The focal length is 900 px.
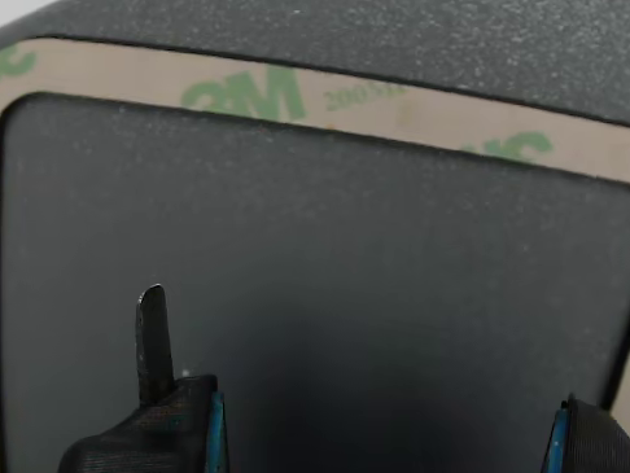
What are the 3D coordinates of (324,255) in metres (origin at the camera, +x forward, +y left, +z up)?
(0.179, -0.002, -0.004)

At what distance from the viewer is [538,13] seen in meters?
0.159

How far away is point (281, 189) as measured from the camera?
174 millimetres

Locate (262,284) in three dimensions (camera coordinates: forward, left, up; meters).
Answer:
(0.182, 0.011, -0.010)

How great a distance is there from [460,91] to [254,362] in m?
0.071

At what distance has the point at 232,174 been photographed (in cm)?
17.4

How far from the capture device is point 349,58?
16.4 centimetres

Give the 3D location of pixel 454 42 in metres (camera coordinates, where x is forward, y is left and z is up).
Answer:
(0.162, -0.026, 0.036)

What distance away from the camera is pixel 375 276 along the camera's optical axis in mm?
180

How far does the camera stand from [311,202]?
175 millimetres

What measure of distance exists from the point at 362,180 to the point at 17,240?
0.074 m

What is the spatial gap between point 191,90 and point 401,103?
0.038 meters

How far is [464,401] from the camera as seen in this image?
0.188 metres

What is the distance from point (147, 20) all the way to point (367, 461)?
10.7 centimetres

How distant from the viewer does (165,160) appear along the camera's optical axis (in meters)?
0.174

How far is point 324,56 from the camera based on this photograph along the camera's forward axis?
165 millimetres

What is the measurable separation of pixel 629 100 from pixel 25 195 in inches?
4.88

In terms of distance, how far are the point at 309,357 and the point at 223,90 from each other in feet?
0.196
